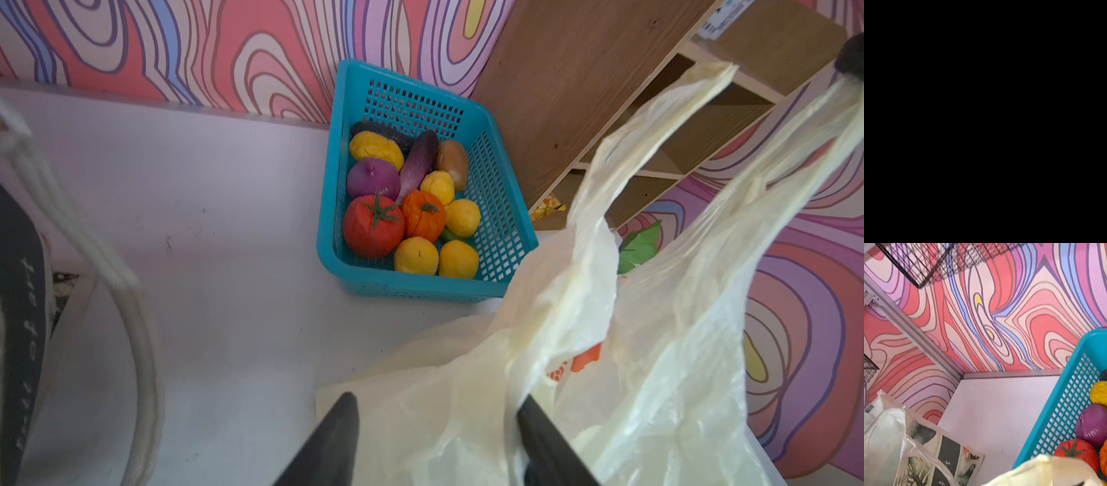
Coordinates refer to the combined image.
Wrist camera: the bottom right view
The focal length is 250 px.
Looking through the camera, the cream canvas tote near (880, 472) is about 0.579 meters away.
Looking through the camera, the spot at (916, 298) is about 0.758 meters away.
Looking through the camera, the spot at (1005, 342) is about 0.712 meters away.
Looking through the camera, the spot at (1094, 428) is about 0.418 meters away.
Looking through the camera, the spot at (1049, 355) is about 0.658 meters away.
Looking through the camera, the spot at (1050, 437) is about 0.449 meters away.
